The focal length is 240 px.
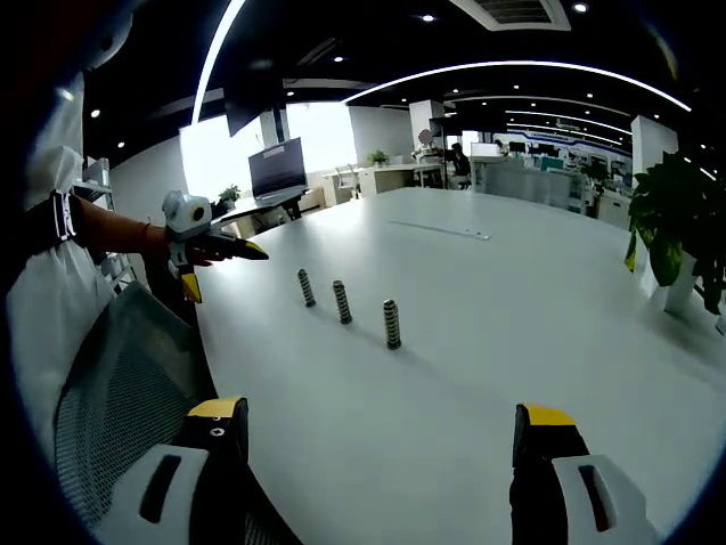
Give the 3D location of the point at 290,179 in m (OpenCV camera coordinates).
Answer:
(-0.328, -0.420, 0.997)

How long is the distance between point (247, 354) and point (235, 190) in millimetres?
3218

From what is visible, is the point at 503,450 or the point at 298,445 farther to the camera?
the point at 298,445

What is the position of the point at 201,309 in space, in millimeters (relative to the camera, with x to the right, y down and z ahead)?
(-326, 67, 403)

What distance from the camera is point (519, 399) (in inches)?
6.40

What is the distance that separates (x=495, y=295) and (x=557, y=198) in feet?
2.868

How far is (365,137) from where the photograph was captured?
4932mm

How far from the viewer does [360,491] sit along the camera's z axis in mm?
121

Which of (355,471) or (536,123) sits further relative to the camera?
(536,123)

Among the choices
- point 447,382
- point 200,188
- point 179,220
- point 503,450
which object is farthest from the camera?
point 200,188

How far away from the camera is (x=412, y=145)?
5.783m

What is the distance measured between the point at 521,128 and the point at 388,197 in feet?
20.573

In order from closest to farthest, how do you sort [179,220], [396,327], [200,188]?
[396,327] → [179,220] → [200,188]

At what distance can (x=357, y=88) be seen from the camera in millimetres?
3970

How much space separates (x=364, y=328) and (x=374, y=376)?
7.7cm

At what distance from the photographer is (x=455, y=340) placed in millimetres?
249

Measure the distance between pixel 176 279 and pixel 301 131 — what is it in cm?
488.8

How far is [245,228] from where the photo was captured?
3203 mm

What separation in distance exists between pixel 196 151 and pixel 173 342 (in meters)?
4.290

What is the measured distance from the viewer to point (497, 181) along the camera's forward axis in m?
1.002

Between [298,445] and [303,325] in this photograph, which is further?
[303,325]

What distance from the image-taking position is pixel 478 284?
0.342 m

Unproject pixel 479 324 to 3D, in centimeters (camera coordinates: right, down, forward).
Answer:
(14.0, 6.1, 26.4)
